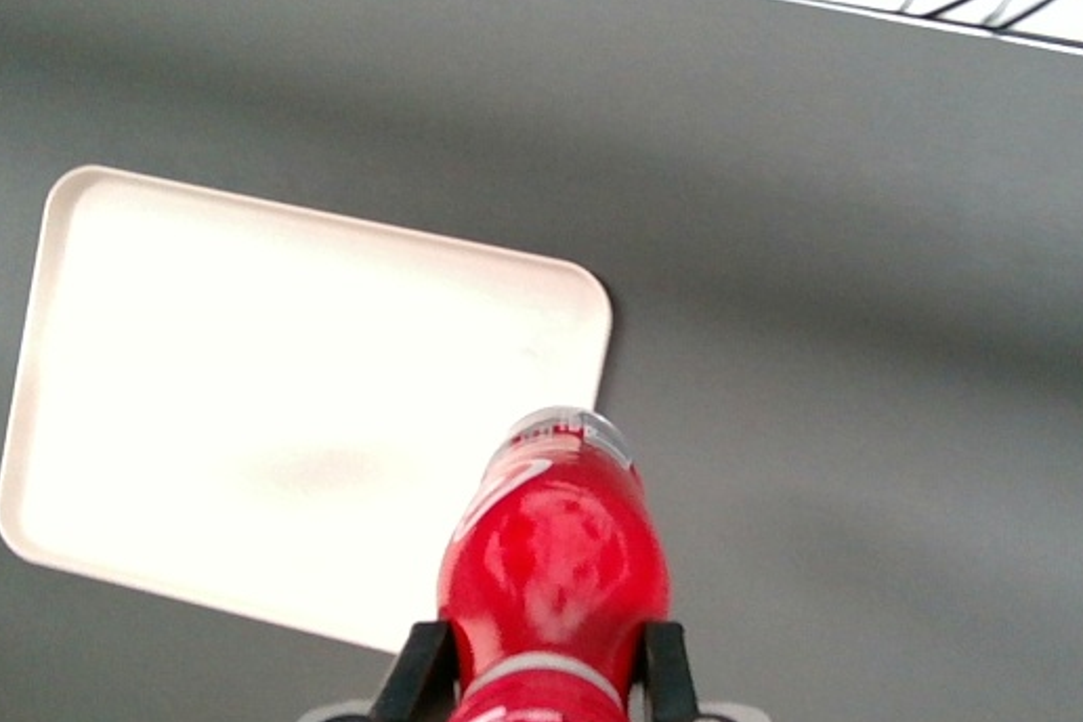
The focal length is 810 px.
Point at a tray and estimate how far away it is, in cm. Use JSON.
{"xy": [263, 410], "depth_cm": 51.7}
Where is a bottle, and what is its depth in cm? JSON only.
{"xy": [546, 588], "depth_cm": 13.4}
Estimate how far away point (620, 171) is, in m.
0.496
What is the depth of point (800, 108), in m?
0.487
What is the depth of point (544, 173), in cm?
49.9
